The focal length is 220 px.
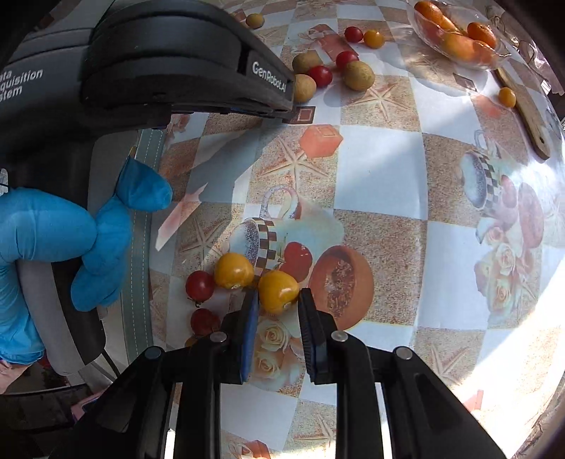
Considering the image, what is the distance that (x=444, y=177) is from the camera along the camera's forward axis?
10.9cm

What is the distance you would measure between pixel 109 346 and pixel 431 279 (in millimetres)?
346

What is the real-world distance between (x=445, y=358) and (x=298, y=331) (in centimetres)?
10.5

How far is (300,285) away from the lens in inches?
5.29

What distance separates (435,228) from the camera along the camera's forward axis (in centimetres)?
10.9

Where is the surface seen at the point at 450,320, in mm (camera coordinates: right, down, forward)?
(109, 50, 97)

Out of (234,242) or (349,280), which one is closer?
(349,280)

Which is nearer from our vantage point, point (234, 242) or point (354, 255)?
point (354, 255)

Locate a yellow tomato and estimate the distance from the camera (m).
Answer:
(277,291), 0.115 m

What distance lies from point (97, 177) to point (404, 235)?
15.4cm

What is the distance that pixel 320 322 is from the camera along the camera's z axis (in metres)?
0.09

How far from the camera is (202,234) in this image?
0.17 meters

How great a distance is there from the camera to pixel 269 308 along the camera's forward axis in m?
0.12

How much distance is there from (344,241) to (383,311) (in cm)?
5.0

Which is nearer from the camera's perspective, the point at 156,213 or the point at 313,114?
the point at 313,114

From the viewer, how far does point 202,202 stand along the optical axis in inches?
6.65

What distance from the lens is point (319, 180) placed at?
13.9 cm

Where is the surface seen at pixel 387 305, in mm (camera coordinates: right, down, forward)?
(66, 38, 114)
